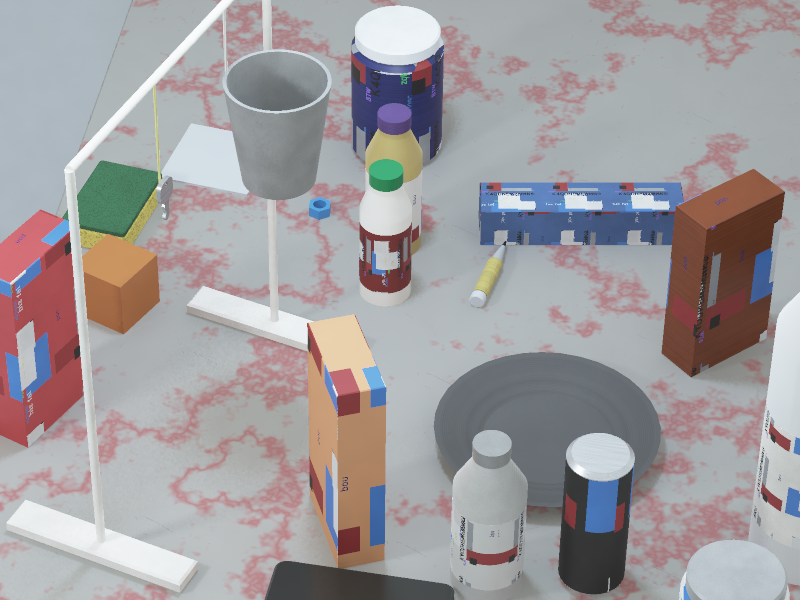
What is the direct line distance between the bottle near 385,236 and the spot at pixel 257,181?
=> 0.24 m
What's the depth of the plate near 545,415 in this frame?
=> 2.31 m
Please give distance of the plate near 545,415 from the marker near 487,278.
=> 0.18 m
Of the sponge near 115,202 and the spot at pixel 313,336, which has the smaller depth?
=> The spot at pixel 313,336
